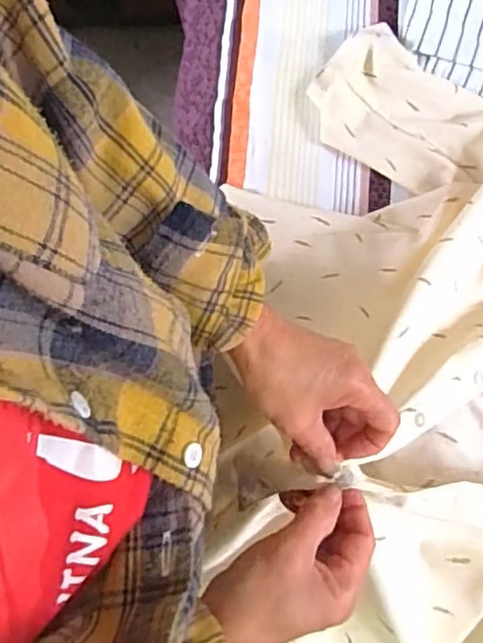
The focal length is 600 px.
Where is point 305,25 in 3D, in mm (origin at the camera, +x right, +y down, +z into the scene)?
(78, -365, 691)

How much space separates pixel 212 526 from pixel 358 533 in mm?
251

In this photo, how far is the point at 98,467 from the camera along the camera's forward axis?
27.9cm

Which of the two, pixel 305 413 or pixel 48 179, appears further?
pixel 305 413

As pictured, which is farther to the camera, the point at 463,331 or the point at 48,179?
the point at 463,331

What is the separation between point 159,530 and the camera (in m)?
0.308

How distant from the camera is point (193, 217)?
32.5 centimetres

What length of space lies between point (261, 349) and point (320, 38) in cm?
48.4

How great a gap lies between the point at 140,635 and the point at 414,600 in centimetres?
35.0

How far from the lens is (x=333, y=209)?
66.5cm

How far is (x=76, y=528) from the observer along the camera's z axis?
0.907 ft

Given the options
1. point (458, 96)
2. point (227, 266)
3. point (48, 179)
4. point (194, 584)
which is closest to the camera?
point (48, 179)

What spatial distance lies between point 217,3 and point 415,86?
0.294 meters

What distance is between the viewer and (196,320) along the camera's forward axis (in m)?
0.365

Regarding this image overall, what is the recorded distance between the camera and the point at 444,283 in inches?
21.86

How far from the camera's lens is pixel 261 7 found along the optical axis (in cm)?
70.9

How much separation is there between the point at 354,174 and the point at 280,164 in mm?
89

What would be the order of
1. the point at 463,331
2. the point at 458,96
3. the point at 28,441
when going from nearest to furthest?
the point at 28,441 → the point at 463,331 → the point at 458,96

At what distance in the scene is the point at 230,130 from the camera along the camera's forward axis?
2.315 feet

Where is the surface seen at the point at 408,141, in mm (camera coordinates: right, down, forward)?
(190, -205, 643)

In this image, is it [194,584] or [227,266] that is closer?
[194,584]

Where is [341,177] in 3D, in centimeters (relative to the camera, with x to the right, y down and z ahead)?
(11.6, -16.8, 66.7)

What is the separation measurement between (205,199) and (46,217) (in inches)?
6.40
